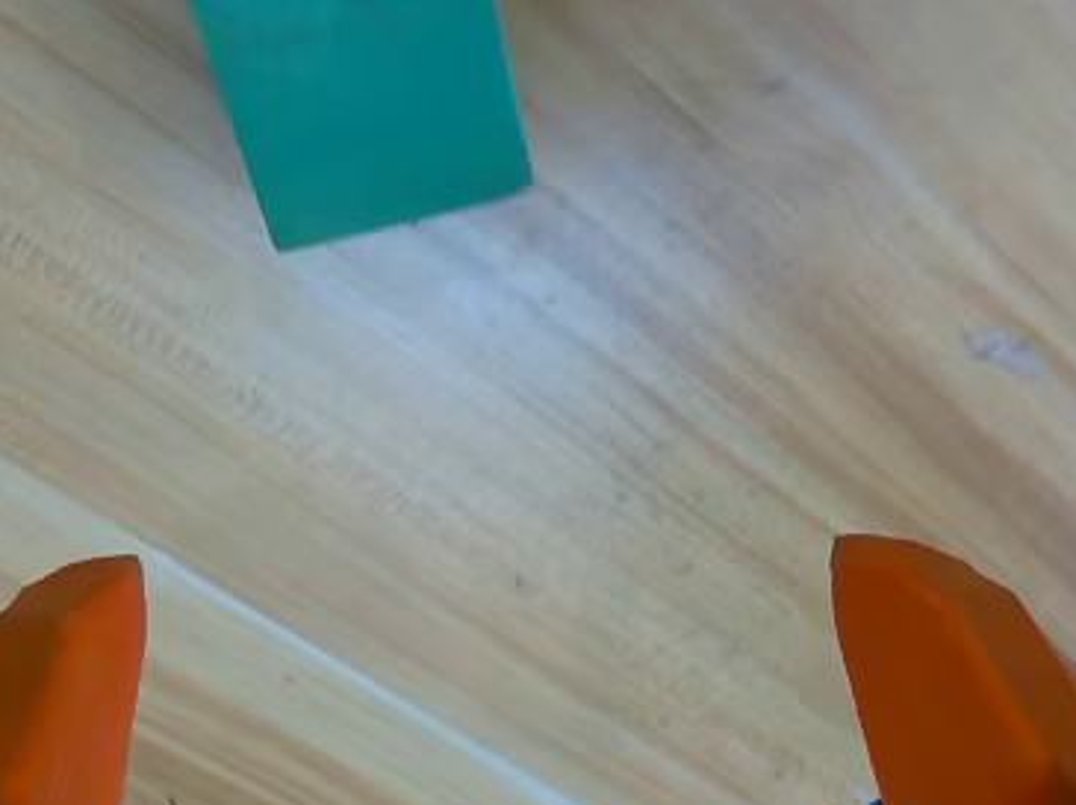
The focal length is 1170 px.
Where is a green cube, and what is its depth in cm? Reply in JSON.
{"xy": [352, 30], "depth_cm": 15.7}
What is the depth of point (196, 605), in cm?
26.6
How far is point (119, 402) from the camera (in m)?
0.237
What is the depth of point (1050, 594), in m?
0.254
